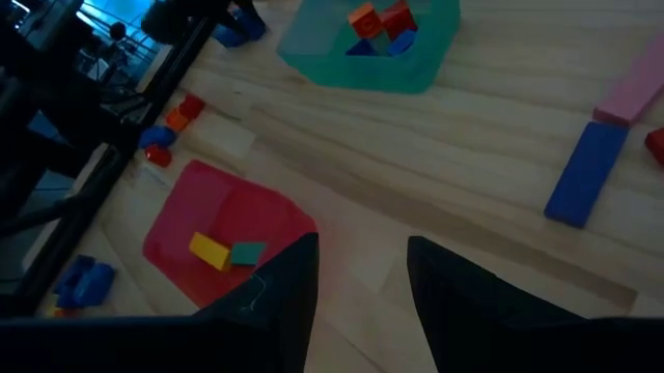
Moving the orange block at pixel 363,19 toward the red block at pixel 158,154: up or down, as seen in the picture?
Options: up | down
down
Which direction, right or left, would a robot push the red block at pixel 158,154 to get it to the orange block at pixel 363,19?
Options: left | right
right
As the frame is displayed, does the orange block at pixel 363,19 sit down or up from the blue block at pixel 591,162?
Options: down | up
up
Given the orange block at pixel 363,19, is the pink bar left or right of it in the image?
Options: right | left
right
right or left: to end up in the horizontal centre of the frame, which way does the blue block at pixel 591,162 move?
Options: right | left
left
